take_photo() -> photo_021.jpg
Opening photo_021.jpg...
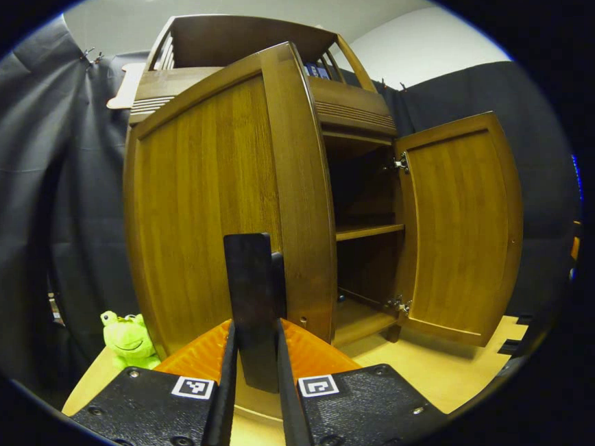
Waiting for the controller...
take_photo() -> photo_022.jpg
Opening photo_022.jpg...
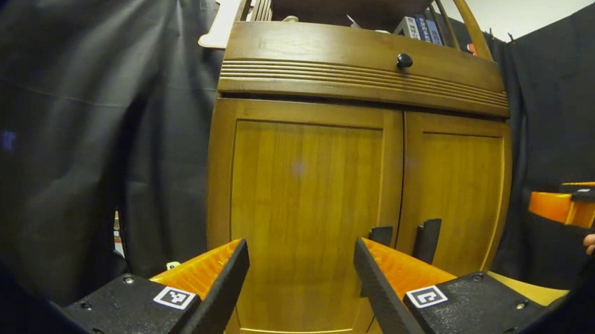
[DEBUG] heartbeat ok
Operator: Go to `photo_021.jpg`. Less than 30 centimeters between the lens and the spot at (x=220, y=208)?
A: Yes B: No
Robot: A
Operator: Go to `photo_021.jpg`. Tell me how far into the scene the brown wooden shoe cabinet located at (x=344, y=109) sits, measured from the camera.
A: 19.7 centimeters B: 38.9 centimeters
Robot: B
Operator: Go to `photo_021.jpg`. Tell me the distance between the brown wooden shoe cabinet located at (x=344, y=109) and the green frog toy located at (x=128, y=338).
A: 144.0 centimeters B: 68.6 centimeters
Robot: B
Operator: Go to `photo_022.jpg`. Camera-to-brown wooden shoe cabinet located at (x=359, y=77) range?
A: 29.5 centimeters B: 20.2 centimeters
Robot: A
